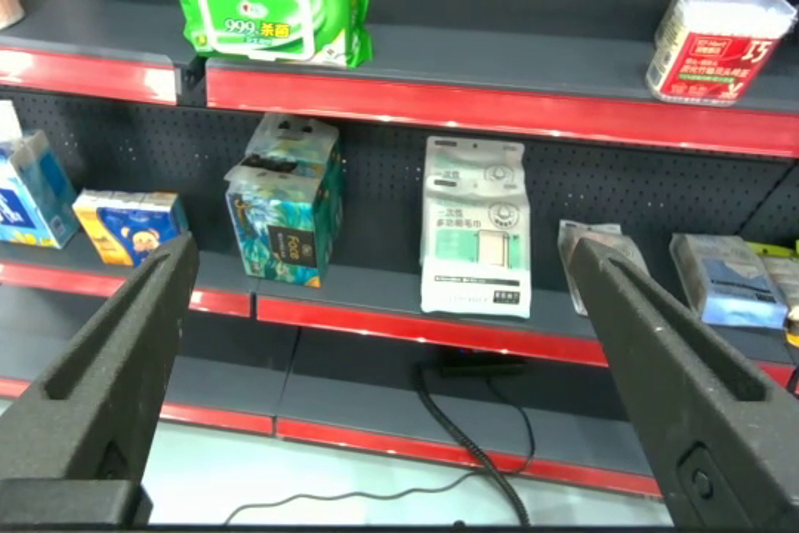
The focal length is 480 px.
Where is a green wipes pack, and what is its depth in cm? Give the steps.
Pixel: (268, 30)
Opposite edges: (185, 33), (366, 33)
Apparent span = 366 - 185 = 181 px
True span ~ 19.0 cm
Distance from the camera = focal length * true span / apparent span = 480 * 19.0 / 181 = 50.4 cm
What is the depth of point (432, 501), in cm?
107.4
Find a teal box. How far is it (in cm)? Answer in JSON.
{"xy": [8, 175], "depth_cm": 74.8}
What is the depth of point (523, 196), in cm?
81.2
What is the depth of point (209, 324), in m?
1.191
